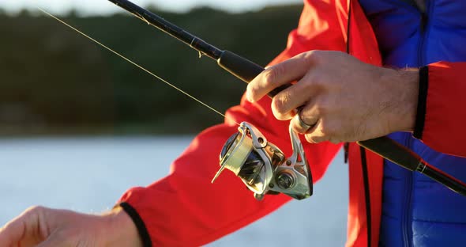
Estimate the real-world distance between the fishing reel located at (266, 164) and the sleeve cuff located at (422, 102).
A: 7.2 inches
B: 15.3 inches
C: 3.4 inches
A
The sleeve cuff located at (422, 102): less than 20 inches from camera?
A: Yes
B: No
B
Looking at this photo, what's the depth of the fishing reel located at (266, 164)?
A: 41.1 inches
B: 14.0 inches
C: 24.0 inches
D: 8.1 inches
A
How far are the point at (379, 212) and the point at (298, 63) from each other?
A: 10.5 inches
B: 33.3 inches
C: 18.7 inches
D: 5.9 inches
A
